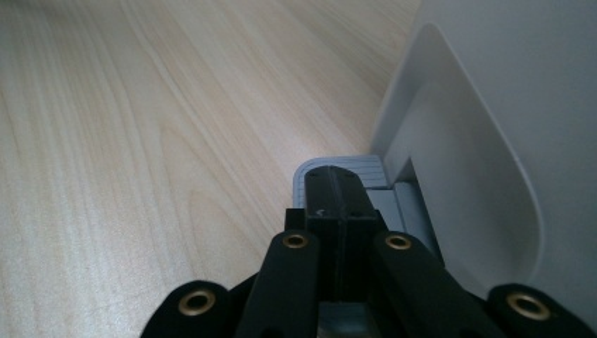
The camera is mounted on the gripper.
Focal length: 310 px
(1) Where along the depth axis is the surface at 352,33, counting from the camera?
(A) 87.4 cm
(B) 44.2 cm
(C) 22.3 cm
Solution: (C) 22.3 cm
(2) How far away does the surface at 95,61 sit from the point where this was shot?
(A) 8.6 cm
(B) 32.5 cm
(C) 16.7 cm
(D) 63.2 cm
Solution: (C) 16.7 cm
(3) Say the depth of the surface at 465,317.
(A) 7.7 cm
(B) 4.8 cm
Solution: (B) 4.8 cm
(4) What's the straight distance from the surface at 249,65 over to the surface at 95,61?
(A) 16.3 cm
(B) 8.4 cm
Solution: (B) 8.4 cm
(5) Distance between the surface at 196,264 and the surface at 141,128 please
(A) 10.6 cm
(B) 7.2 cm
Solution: (B) 7.2 cm
